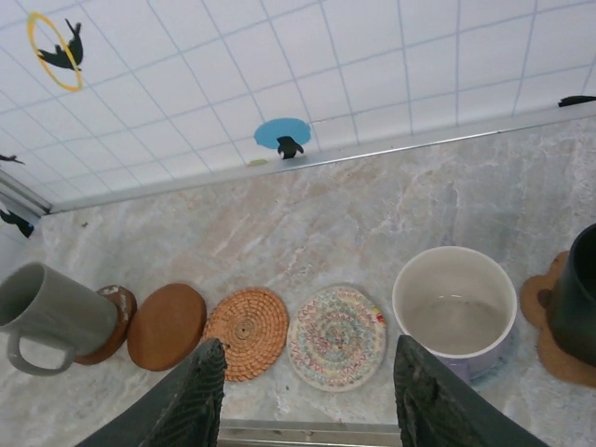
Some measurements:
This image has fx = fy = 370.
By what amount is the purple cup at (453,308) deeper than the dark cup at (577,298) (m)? 0.100m.
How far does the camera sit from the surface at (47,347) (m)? 0.514m.
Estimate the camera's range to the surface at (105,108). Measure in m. 0.542m.
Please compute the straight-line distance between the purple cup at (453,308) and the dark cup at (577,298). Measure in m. 0.113m.
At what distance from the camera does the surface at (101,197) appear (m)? 0.715m.
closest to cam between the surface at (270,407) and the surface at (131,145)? The surface at (270,407).
